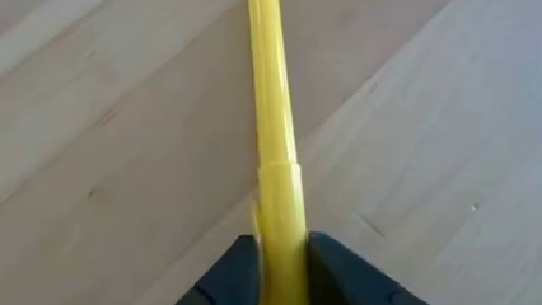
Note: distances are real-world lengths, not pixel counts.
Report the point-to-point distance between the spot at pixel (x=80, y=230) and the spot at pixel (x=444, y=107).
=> 10.6 cm.
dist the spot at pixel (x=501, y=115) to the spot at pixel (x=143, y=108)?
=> 10.0 cm.
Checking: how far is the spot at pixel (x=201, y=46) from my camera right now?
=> 12.3 cm.
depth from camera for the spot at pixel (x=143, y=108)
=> 11.5 cm.
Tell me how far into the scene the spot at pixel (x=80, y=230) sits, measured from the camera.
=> 10.4 cm.
